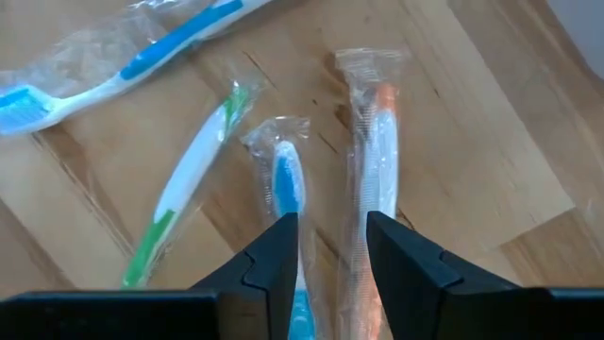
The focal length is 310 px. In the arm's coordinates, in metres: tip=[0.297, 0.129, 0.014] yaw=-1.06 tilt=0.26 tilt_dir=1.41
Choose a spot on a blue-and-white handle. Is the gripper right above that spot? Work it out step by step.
Blue-and-white handle: pixel (286, 184)
Where the gripper would land: (344, 202)
Offset right in the picture: about -0.023 m
Offset up in the picture: about 0.008 m
Picture right, in the arm's axes = (cos(yaw), sin(yaw)) = (cos(-1.06), sin(-1.06)) = (0.489, -0.872)
Picture up, in the arm's axes = (-sin(yaw), cos(yaw)) = (0.872, 0.489)
Move = offset right * picture right + offset up * picture up = -0.023 * (0.489, -0.872) + 0.008 * (0.872, 0.489) = (-0.004, 0.024) m
New position = tip + move = (0.297, 0.129) + (-0.004, 0.024) = (0.293, 0.153) m
Distance to move = sqrt((-0.004)^2 + 0.024^2) = 0.024 m
Lined up (within 0.02 m)? 0.024 >= 0.02, so no
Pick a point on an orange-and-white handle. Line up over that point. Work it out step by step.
Orange-and-white handle: pixel (375, 142)
Where the gripper would land: (344, 202)
Offset right in the picture: about 0.012 m
Offset up in the picture: about 0.027 m
Picture right, in the arm's axes = (cos(yaw), sin(yaw)) = (cos(-1.06), sin(-1.06)) = (0.489, -0.872)
Picture up, in the arm's axes = (-sin(yaw), cos(yaw)) = (0.872, 0.489)
Move = offset right * picture right + offset up * picture up = 0.012 * (0.489, -0.872) + 0.027 * (0.872, 0.489) = (0.029, 0.003) m
New position = tip + move = (0.297, 0.129) + (0.029, 0.003) = (0.326, 0.132) m
Distance to move = sqrt(0.029^2 + 0.003^2) = 0.029 m
Already lined up (within 0.02 m)? 0.029 >= 0.02, so no
